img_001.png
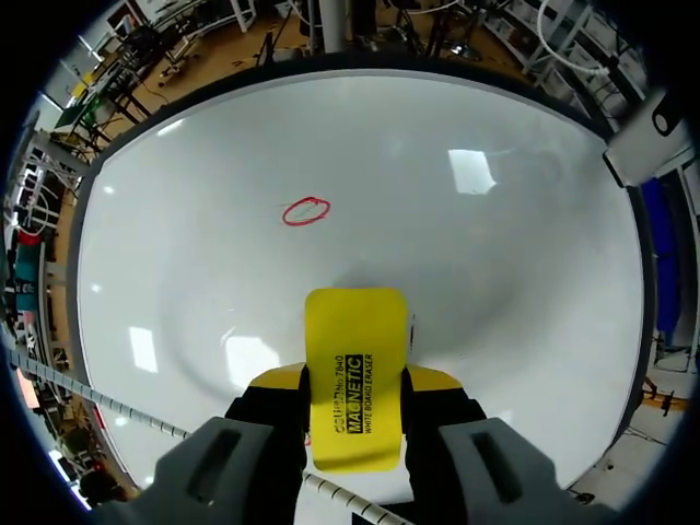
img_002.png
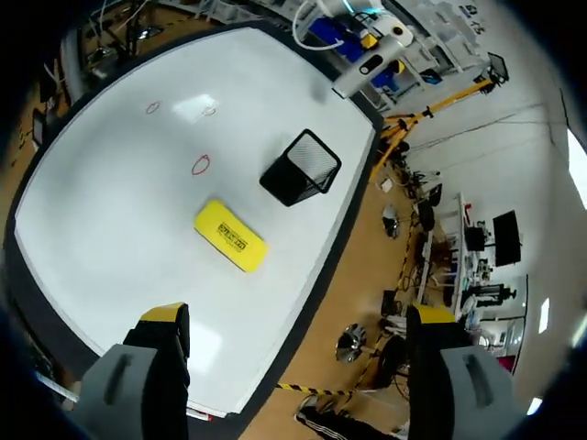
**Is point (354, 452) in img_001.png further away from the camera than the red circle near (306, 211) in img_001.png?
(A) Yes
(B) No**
(B)

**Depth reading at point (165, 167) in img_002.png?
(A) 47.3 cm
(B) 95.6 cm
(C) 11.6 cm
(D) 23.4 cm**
(D)

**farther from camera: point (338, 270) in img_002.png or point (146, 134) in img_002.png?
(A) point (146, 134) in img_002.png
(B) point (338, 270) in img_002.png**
(B)

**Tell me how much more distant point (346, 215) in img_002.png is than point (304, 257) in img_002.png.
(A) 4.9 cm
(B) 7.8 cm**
(B)

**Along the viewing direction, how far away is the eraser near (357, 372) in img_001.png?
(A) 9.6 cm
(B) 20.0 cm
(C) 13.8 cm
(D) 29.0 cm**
(A)

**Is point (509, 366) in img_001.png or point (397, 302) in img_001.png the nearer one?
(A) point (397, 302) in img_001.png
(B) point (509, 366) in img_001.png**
(A)

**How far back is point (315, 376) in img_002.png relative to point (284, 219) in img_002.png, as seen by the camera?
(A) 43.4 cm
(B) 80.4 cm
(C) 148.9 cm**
(B)

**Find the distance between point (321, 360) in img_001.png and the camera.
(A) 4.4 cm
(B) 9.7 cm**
(B)

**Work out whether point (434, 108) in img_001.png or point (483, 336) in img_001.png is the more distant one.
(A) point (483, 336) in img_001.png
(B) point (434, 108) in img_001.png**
(B)

